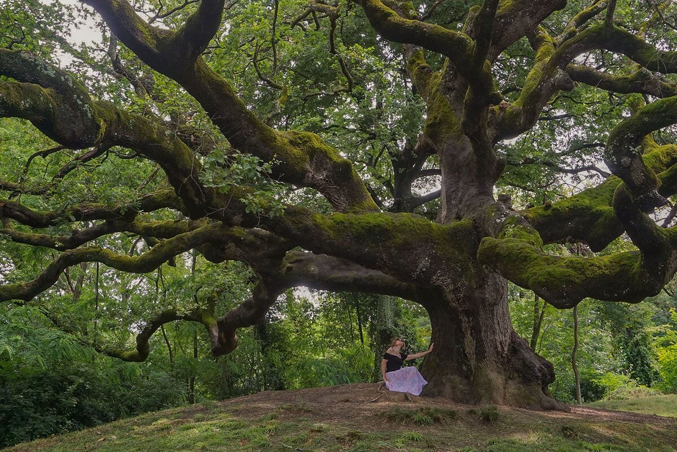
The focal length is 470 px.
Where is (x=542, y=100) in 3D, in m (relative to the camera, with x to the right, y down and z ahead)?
(3.60, -2.20, 8.36)

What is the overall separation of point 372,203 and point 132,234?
6505 millimetres

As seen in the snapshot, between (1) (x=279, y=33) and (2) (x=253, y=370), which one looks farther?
(2) (x=253, y=370)

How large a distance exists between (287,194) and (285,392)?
4279 mm

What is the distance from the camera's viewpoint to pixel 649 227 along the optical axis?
16.3 ft

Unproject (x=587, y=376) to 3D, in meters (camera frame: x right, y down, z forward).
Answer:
(9.38, 5.67, 17.88)

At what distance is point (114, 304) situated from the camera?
1138 centimetres

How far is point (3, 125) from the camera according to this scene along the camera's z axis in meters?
13.7

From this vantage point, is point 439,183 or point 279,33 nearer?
point 279,33

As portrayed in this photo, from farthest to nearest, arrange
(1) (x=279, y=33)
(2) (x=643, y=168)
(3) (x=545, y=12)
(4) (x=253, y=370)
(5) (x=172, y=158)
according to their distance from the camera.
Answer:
(4) (x=253, y=370) > (1) (x=279, y=33) > (3) (x=545, y=12) > (5) (x=172, y=158) > (2) (x=643, y=168)

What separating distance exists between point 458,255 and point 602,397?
13.6m

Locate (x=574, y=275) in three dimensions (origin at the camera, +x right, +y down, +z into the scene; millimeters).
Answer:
(2531, 529, 5078)

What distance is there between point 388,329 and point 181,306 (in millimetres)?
5214

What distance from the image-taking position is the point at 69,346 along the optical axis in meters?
9.30

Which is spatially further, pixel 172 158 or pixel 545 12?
pixel 545 12

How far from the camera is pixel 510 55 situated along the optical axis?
13.3 meters

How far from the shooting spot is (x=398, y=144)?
44.4 feet

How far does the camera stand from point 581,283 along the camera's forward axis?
5.02 m

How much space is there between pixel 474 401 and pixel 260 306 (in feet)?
14.3

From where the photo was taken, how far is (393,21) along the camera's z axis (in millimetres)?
7000

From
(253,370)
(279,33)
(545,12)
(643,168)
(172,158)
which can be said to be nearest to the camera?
(643,168)

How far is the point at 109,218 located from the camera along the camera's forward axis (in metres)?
8.42

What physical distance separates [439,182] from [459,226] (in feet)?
28.7
